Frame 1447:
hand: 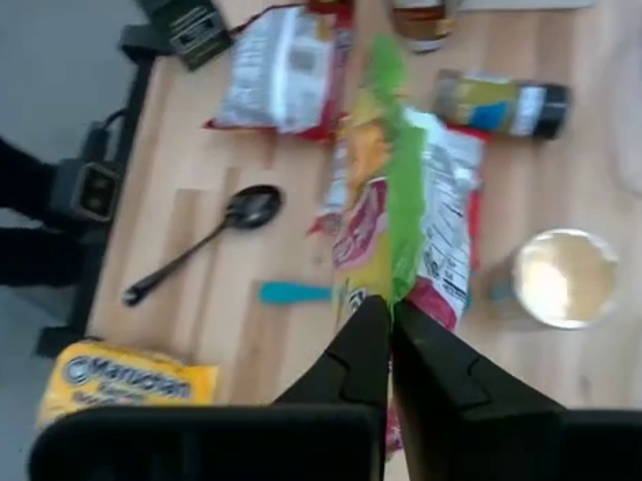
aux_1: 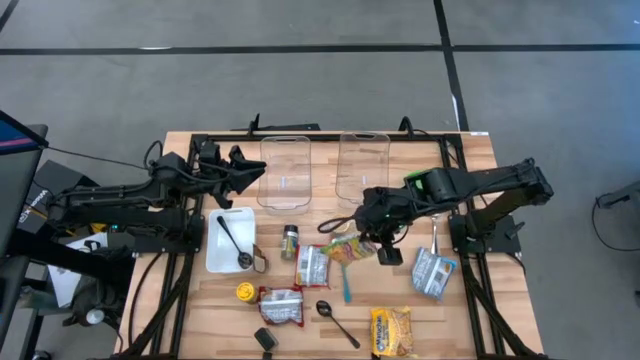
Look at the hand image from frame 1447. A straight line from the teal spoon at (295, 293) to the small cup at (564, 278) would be 21 cm long.
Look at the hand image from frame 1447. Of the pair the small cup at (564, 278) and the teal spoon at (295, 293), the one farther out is the teal spoon.
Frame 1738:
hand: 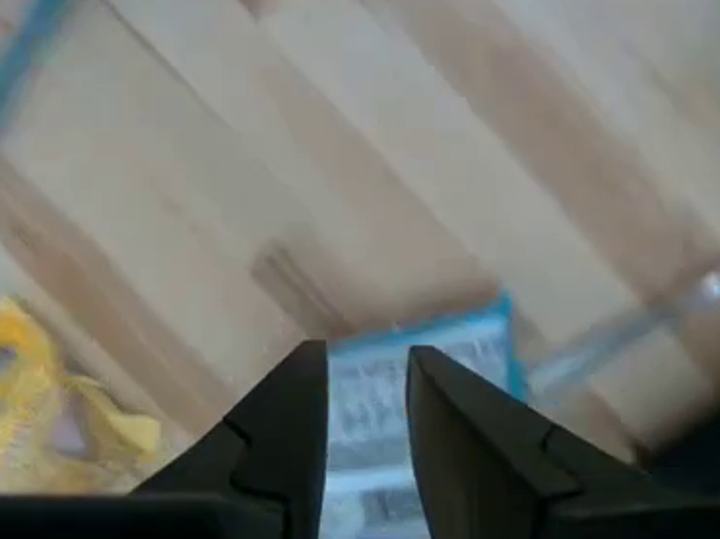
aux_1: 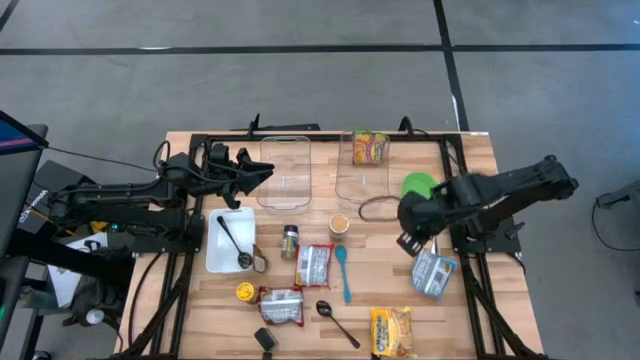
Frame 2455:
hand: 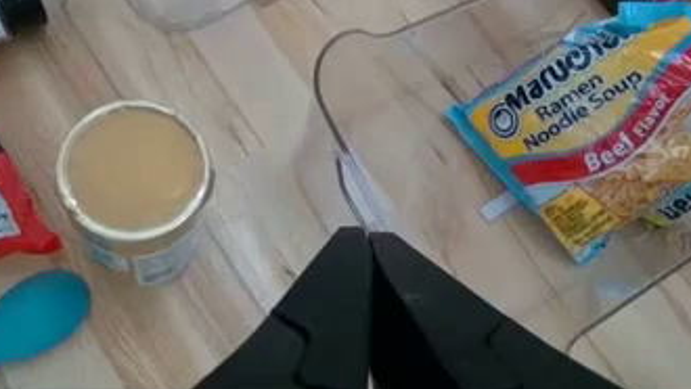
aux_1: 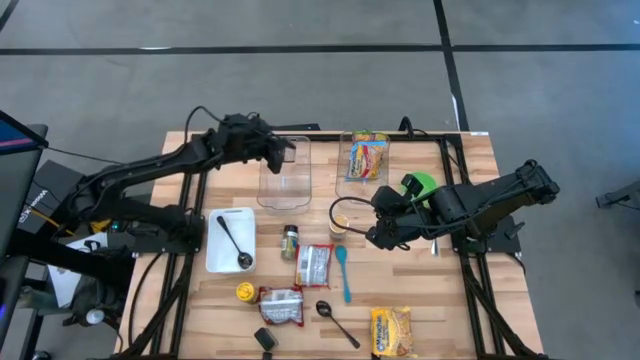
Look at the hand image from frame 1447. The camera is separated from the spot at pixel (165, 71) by 45 cm.
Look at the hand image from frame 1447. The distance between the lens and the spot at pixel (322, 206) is 39 cm.
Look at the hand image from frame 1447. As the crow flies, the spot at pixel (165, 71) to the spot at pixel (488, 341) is 40 cm.
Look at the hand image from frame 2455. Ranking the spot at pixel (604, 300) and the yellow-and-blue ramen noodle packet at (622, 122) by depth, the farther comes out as the spot at pixel (604, 300).
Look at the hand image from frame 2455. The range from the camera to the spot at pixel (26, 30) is 36 cm.
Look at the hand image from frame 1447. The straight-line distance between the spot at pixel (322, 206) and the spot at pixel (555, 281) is 21 cm.
